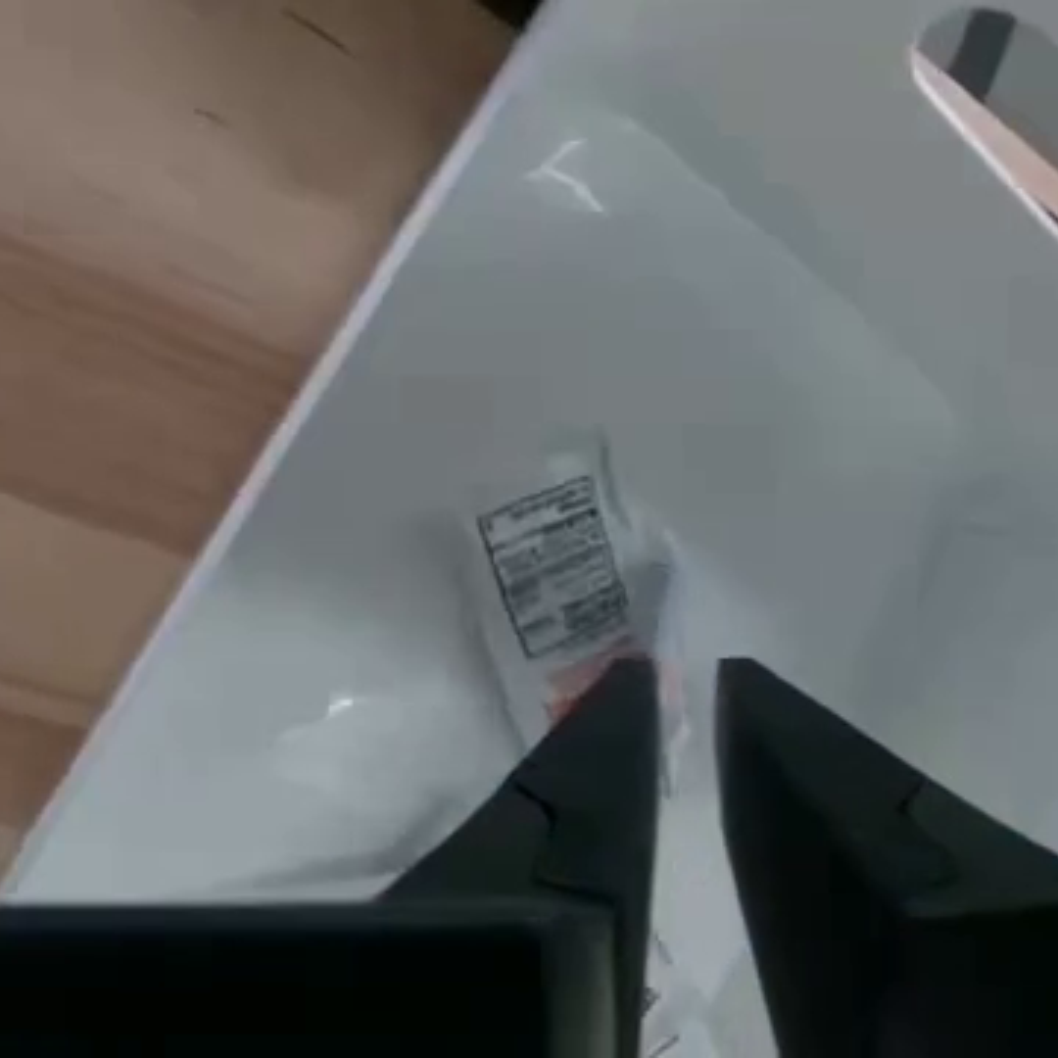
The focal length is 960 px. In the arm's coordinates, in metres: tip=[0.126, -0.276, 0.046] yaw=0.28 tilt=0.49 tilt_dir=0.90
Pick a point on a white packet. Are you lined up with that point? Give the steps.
White packet: at (571, 568)
Where the gripper would land: (536, 610)
Gap right in the image: about 0.007 m
Gap up in the image: about 0.006 m
Image right, in the arm's axes = (cos(yaw), sin(yaw)) = (cos(0.28), sin(0.28)) = (0.961, 0.276)
Image up, in the arm's axes = (-sin(yaw), cos(yaw)) = (-0.276, 0.961)
Move = gap right * image right + gap up * image up = 0.007 * (0.961, 0.276) + 0.006 * (-0.276, 0.961) = (0.005, 0.008) m
Goal = tip + move = (0.126, -0.276) + (0.005, 0.008) = (0.131, -0.268) m
Distance to move = sqrt(0.005^2 + 0.008^2) = 0.009 m
Lined up (within 0.02 m)? 0.009 < 0.02, so yes
